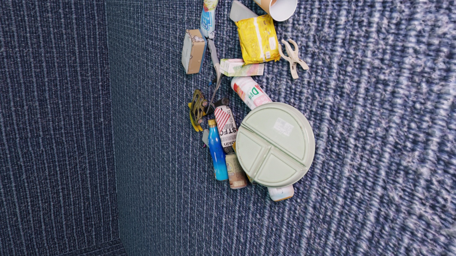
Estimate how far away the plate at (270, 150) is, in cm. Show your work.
Edges: (274, 102), (274, 187)
Real span ~ 22.6 cm
Apparent span = 187 - 102 = 85 px
Focal length ~ 330 px
Depth = focal length * real span / apparent span = 330 * 22.6 / 85 = 87.7 cm
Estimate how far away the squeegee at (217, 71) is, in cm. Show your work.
Edges: (209, 38), (208, 111)
Real span ~ 25.7 cm
Apparent span = sqrt((209 - 208)**2 + (111 - 38)**2) = 73 px
Depth = focal length * real span / apparent span = 330 * 25.7 / 73 = 116.2 cm
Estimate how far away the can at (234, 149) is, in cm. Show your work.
Edges: (233, 143), (254, 184)
Real span ~ 14.6 cm
Apparent span = sqrt((254 - 233)**2 + (184 - 143)**2) = 46 px
Depth = focal length * real span / apparent span = 330 * 14.6 / 46 = 104.7 cm
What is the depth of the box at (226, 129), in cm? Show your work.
Edges: (221, 105), (233, 153)
Real span ~ 16.7 cm
Apparent span = sqrt((233 - 221)**2 + (153 - 105)**2) = 49 px
Depth = focal length * real span / apparent span = 330 * 16.7 / 49 = 112.5 cm
